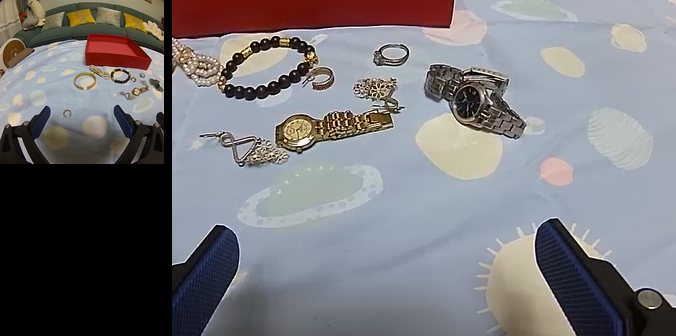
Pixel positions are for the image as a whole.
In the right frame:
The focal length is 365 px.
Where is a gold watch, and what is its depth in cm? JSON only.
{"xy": [334, 127], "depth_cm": 20.0}
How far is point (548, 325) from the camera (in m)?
0.127
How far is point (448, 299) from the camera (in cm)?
14.0
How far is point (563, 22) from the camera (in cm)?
26.5
